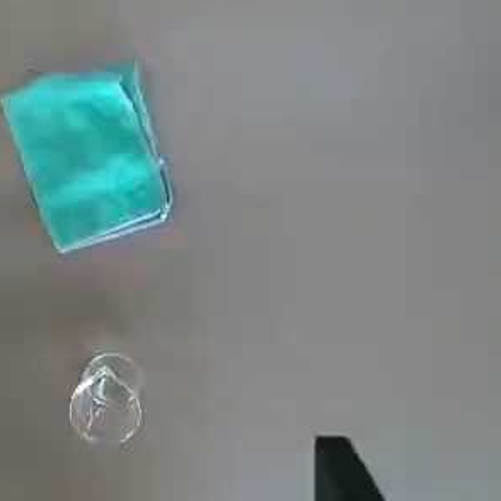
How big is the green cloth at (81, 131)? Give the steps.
Physical span ≈ 15.0 cm
Endpoints: (64, 71), (113, 238)
Apparent span = √((113 − 64)² + (238 − 71)²) = 174 px
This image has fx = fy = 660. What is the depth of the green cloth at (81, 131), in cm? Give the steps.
Depth = focal length × physical span ÷ apparent span = 660 × 15.0 ÷ 174 = 56.9 cm
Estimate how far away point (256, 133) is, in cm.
58.0
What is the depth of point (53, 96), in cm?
55.7
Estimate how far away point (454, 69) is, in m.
0.571
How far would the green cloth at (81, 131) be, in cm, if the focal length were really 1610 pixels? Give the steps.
Depth = focal length × physical span ÷ apparent span = 1610 × 15.0 ÷ 174 = 138.8 cm
